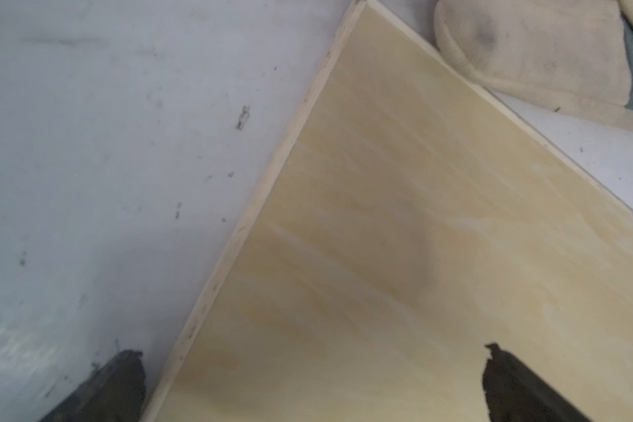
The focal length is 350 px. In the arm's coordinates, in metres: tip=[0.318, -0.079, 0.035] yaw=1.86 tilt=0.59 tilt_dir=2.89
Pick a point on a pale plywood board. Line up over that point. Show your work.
Pale plywood board: at (428, 238)
Where the gripper would land: (306, 348)
Gap right in the picture ≈ 0.044 m
Gap up in the picture ≈ 0.030 m
Picture right, in the arm's axes = (cos(yaw), sin(yaw)) = (cos(1.86), sin(1.86)) = (-0.285, 0.958)
Picture up, in the arm's axes = (-sin(yaw), cos(yaw)) = (-0.958, -0.285)
Move = gap right · picture right + gap up · picture up = 0.044 · (-0.285, 0.958) + 0.030 · (-0.958, -0.285) = (-0.041, 0.034) m
Target = tip + move = (0.318, -0.079) + (-0.041, 0.034) = (0.277, -0.045) m
Distance to move = √((-0.041)² + 0.034²) = 0.053 m
Already lined up (within 0.02 m)? 0.053 ≥ 0.02, so no
